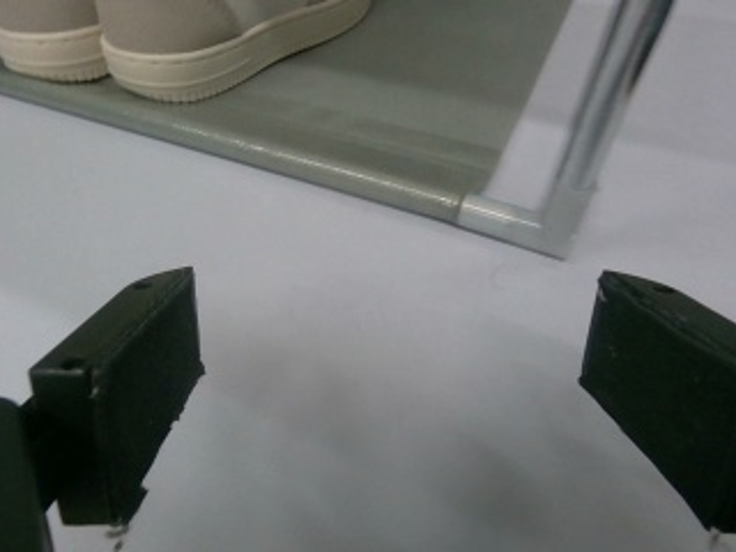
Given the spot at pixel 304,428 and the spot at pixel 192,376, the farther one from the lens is the spot at pixel 304,428.
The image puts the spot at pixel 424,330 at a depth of 143 mm.
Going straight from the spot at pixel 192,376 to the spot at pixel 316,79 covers 178 mm.
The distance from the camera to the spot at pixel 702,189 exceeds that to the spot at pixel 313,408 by 57 mm.
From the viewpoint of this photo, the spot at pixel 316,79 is 232 mm away.
